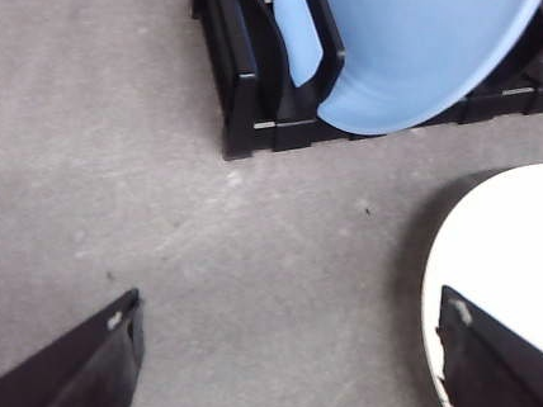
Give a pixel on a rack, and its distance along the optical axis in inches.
(237,67), 10.6 in

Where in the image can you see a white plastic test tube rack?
I don't see the white plastic test tube rack anywhere in the frame.

